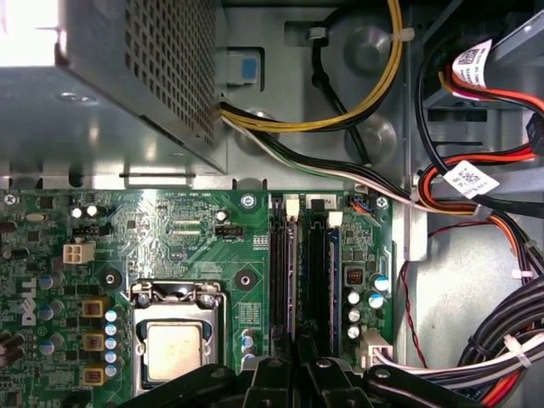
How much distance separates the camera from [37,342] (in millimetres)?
185

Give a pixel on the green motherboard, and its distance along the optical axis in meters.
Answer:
(171, 230), 0.185 meters

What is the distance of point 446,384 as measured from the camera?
136 mm

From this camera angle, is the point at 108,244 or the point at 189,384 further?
the point at 108,244

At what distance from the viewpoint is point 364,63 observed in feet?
0.636

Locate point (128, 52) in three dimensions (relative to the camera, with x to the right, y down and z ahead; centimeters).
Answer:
(-2.7, -3.0, 6.4)

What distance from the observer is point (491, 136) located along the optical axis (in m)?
0.187

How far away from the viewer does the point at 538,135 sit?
112 millimetres

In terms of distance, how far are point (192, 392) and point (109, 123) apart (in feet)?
0.252

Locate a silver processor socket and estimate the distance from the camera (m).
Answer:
[174, 344], 0.179 m

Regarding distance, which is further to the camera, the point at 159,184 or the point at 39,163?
the point at 159,184

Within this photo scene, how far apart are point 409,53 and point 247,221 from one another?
132 mm

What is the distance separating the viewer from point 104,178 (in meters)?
0.192

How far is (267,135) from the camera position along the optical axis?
0.574ft

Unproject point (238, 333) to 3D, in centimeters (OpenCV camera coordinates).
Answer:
(-1.8, 6.8, 18.4)

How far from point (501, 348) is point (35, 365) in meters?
0.232

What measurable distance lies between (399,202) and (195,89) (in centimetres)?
12.8

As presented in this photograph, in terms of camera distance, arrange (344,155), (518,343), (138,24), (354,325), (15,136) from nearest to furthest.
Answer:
1. (138,24)
2. (15,136)
3. (518,343)
4. (354,325)
5. (344,155)

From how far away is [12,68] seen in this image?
0.147 feet
